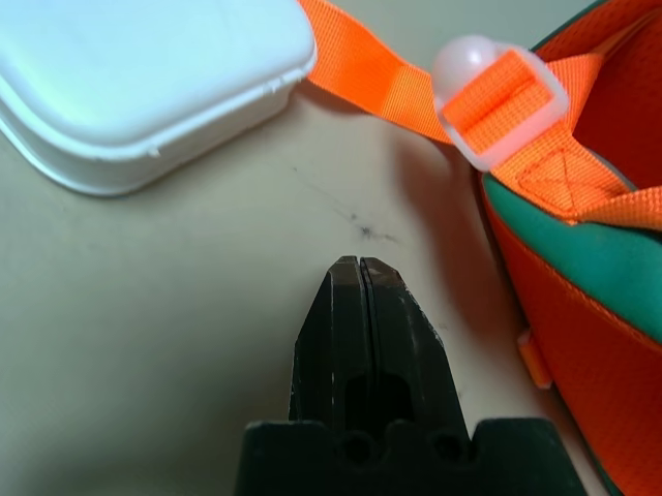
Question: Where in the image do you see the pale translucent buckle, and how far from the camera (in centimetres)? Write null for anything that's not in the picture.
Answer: (497,98), 11.8 centimetres

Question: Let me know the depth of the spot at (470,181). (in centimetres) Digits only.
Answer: 19.2

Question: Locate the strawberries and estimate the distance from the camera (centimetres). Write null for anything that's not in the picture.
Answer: null

